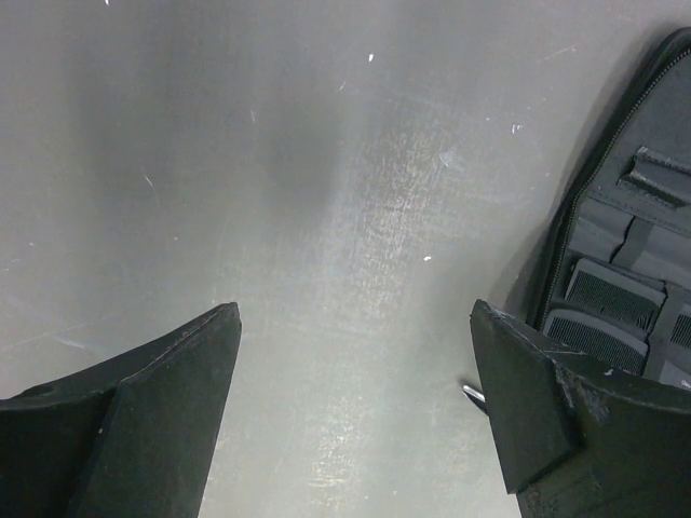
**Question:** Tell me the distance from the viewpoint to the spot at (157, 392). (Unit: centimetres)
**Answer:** approx. 8.9 cm

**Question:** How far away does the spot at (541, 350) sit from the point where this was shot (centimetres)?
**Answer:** approx. 9.9 cm

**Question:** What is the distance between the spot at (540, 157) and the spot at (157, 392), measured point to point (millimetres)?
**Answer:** approx. 216 mm

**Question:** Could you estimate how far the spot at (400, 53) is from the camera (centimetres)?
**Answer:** approx. 18.9 cm

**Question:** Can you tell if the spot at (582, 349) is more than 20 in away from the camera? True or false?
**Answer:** false

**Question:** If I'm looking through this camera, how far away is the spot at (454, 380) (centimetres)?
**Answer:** approx. 27.6 cm

